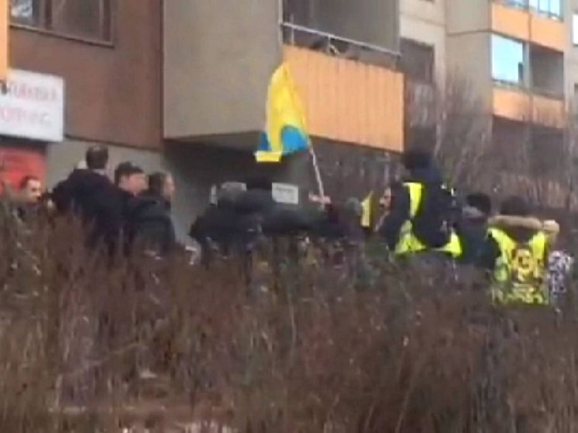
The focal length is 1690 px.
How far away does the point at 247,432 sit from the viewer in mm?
7709

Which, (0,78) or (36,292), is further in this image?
(0,78)

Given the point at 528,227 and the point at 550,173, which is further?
the point at 550,173

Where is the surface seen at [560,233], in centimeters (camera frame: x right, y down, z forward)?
(275, 18, 1717)

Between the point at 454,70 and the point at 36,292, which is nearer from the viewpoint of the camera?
the point at 36,292

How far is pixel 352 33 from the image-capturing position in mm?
22241

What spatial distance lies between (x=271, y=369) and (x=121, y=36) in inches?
446

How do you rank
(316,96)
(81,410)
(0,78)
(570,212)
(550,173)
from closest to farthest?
(81,410)
(0,78)
(316,96)
(570,212)
(550,173)

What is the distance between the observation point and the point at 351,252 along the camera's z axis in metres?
9.30

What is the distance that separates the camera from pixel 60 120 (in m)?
17.5

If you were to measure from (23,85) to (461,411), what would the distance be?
9.18 m

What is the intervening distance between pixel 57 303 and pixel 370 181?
23.9 m

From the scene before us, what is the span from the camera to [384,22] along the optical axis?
22.2 meters

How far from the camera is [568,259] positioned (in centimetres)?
1157

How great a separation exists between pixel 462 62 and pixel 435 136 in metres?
15.5

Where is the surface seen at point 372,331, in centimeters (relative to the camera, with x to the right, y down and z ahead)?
(42, 58, 847)

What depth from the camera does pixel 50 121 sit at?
17.4 metres

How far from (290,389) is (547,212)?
29.0 meters

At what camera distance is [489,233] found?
12055 millimetres

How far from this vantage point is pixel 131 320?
765 centimetres

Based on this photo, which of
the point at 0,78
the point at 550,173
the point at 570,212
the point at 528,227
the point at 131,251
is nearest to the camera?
the point at 131,251

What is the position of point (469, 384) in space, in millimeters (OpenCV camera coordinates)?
(949, 884, 8904)

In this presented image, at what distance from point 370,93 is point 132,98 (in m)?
3.20
